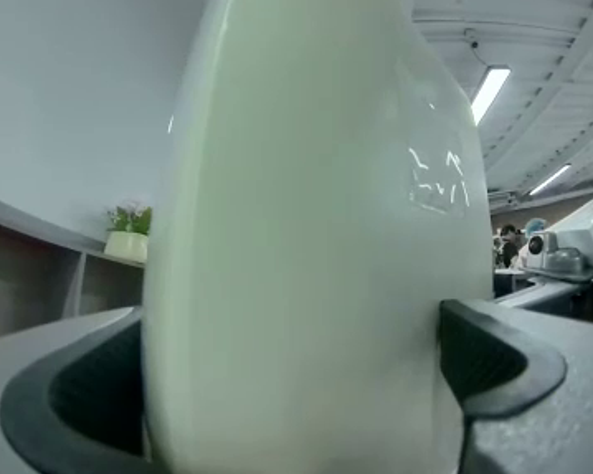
Input: Please report the distance between the lens and the surface at column 496, row 126. (in centimetres) Round it.
Output: 245 centimetres.
Input: What's the range from the camera to the surface at column 146, row 121, in centimetres? Round it.
Output: 80 centimetres.
Input: What's the range from the camera to the surface at column 455, row 42, in centimetres? Round it.
Output: 142 centimetres.
Input: Compute the depth of the surface at column 93, row 53 in camera coordinates. (in centimetres) Round it.
Output: 51 centimetres.
Input: quick q: the surface at column 137, row 157 under 100 centimetres from the cam?
Output: Yes.
Input: How far off is the surface at column 524, row 200 from whoever took this picture, in centimetres? Round it.
Output: 376 centimetres.
Input: How far away from the viewer does the surface at column 118, row 52 sit, in centimetres? Round it.
Output: 61 centimetres.
Input: What's the spatial distance between the surface at column 524, row 200 and the surface at column 137, row 157, in centimetres? Round it.
Output: 581 centimetres.
